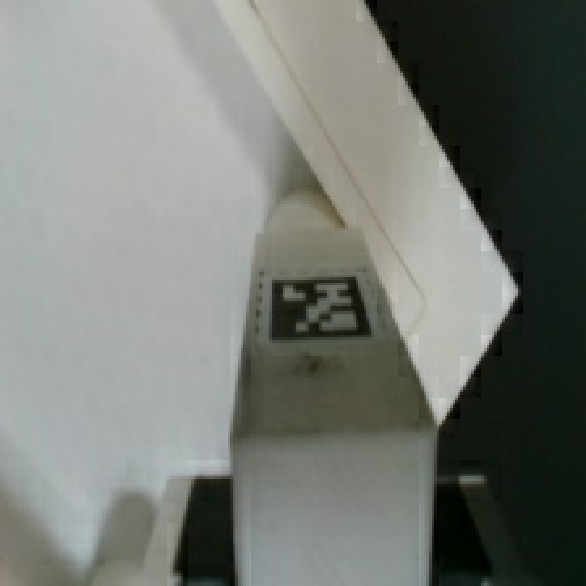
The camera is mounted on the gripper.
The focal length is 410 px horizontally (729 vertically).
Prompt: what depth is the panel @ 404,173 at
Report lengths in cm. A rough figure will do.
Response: roughly 12 centimeters

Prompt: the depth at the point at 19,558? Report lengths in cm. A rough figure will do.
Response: roughly 17 centimeters

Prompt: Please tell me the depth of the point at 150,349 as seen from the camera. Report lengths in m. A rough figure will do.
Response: roughly 0.15 meters

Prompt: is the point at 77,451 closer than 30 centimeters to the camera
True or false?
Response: true

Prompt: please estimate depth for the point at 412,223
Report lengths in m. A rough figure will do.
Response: roughly 0.12 meters

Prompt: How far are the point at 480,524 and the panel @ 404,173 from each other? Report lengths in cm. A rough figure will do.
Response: roughly 6 centimeters

